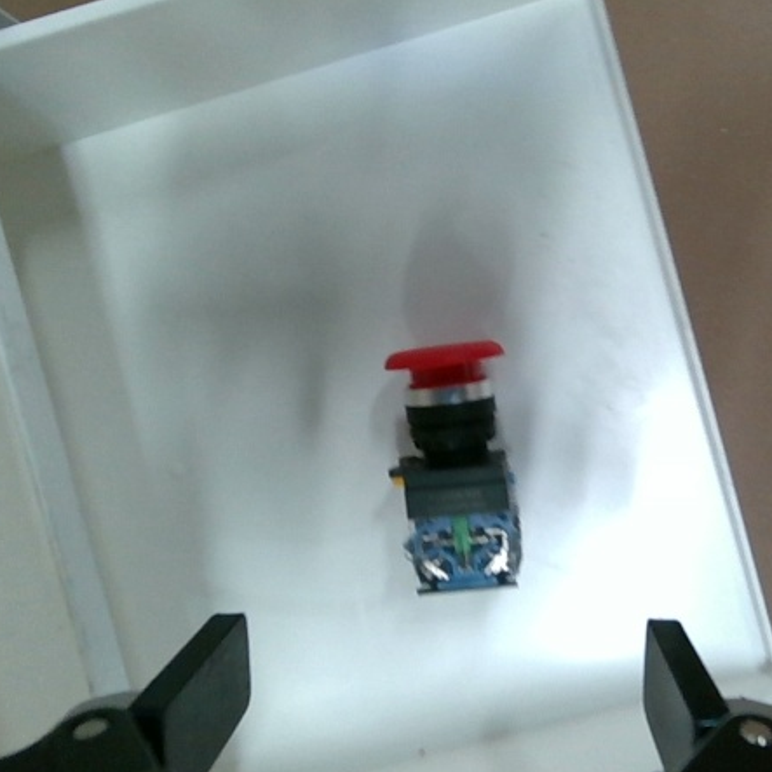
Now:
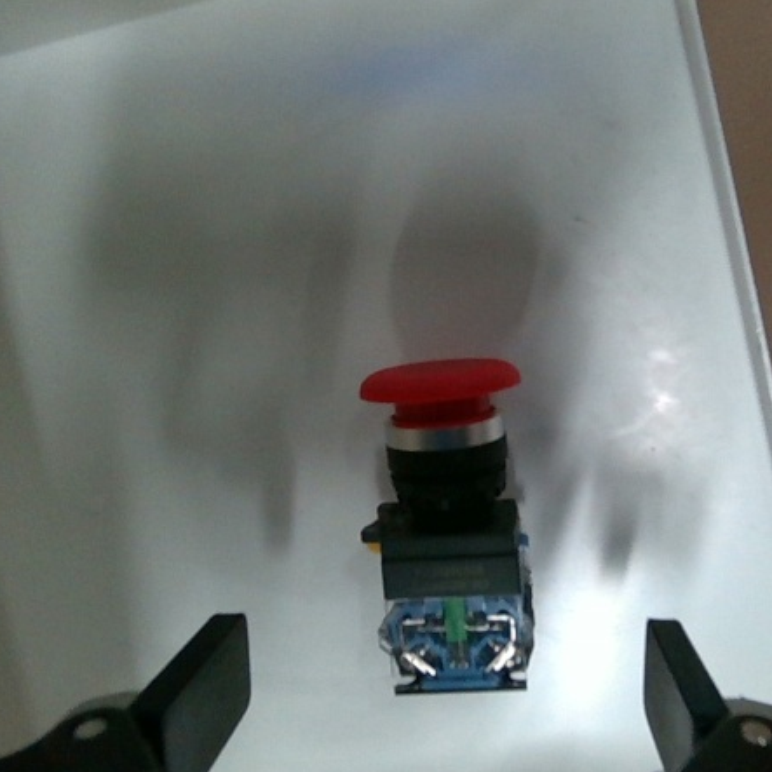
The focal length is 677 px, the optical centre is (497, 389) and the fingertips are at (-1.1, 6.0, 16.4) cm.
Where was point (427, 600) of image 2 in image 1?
[440, 519]
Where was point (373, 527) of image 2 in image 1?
[397, 468]
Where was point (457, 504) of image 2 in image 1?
[459, 444]
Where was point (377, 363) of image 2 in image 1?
[395, 349]
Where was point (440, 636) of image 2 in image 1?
[449, 548]
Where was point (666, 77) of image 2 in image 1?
[605, 128]
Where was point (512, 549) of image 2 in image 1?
[501, 477]
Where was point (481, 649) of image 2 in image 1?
[482, 556]
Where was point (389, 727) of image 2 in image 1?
[413, 623]
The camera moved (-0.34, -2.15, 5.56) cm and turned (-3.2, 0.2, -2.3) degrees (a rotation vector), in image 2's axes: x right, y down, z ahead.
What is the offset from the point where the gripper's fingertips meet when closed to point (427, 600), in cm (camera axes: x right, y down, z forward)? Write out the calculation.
Match in image 1: (440, 519)
Lens distortion: small
Without the rotation = (440, 519) rotated by (3.2, -0.2, 2.3) degrees = (434, 478)
Shift in y = 478 − 600 = -122 px
Pixels from centre = 478 − 389 = 89 px
Depth = (focal length × move down − pixels from centre × move ahead) ÷ shift = (677 × (-2.15) − 89 × 5.56) ÷ (-122) = (-1455.55 − 494.84) ÷ (-122) = -1950.39 ÷ (-122) = 16.0 cm
Right of the camera = (x − centre x) × depth ÷ focal length = (427 − 497) × 16.0 ÷ 677 = -1.7 cm
Down from the camera = (y − centre y) × depth ÷ focal length = (600 − 389) × 16.0 ÷ 677 = 5.0 cm
From the fingertips = (right, down, depth) − fingertips = (-1.7, 5.0, 16.0) − (-1.1, 6.0, 16.4) = (-0.6, -1.0, -0.4) cm
Is that point where the fingertips would close? yes
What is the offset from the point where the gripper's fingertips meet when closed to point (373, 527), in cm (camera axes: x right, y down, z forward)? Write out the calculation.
Match in image 1: (397, 468)
Lens distortion: small
Without the rotation = (397, 468) rotated by (3.2, -0.2, 2.3) degrees = (393, 426)
Shift in y = 426 − 527 = -101 px
Pixels from centre = 426 − 389 = 37 px
Depth = (focal length × move down − pixels from centre × move ahead) ÷ shift = (677 × (-2.15) − 37 × 5.56) ÷ (-101) = (-1455.55 − 205.72) ÷ (-101) = -1661.27 ÷ (-101) = 16.4 cm
Right of the camera = (x − centre x) × depth ÷ focal length = (373 − 497) × 16.4 ÷ 677 = -3.0 cm
Down from the camera = (y − centre y) × depth ÷ focal length = (527 − 389) × 16.4 ÷ 677 = 3.3 cm
From the fingertips = (right, down, depth) − fingertips = (-3.0, 3.3, 16.4) − (-1.1, 6.0, 16.4) = (-1.9, -2.7, 0.0) cm
Is that point where the fingertips would close? no
